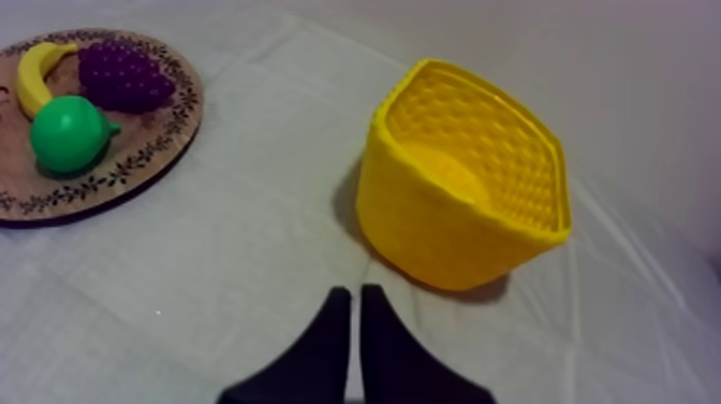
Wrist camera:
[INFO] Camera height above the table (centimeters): 26.3
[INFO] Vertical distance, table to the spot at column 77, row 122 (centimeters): 5.1
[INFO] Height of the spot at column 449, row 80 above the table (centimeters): 8.9
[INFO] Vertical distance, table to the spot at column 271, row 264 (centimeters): 0.0
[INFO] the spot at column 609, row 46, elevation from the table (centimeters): 19.1
